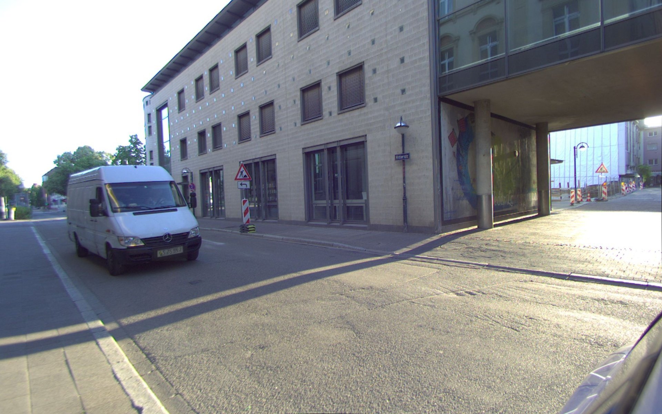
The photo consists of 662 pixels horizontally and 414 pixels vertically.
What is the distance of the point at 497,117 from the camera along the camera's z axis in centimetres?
1380

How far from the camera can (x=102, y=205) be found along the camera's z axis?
321 inches

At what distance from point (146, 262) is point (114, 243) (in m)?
0.74

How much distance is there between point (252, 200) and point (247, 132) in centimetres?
376

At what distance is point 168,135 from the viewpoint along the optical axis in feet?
94.4

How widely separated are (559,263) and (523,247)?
4.28ft

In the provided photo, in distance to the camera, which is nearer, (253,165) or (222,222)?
(253,165)

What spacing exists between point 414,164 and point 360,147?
13.7 feet

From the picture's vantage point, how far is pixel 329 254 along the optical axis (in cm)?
887

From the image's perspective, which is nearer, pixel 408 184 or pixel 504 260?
pixel 504 260

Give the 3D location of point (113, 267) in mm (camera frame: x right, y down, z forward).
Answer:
(-4605, 1335, 7390)

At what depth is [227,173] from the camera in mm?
21111

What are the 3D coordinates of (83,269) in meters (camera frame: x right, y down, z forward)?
(-6.06, 1.59, 8.52)

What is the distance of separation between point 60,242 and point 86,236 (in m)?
7.57

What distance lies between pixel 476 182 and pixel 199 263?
971cm

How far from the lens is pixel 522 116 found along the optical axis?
14901 mm

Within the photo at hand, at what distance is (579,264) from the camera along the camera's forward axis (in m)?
6.39

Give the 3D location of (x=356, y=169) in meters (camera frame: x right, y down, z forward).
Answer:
(1.94, -2.12, 22.36)

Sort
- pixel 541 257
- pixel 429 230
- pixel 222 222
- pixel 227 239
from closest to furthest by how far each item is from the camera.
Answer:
1. pixel 541 257
2. pixel 429 230
3. pixel 227 239
4. pixel 222 222

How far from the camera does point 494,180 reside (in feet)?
44.2

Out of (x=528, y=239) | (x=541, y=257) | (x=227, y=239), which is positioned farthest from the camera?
(x=227, y=239)

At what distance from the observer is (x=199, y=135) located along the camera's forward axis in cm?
2439

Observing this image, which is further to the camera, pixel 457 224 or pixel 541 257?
pixel 457 224
